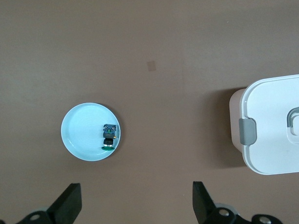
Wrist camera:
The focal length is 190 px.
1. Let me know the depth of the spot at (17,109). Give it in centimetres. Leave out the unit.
59
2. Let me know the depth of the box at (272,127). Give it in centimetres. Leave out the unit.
44
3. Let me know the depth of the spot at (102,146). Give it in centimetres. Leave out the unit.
60
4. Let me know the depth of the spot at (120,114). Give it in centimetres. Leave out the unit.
60
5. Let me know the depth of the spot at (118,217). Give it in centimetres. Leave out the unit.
63
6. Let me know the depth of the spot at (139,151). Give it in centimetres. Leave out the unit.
61
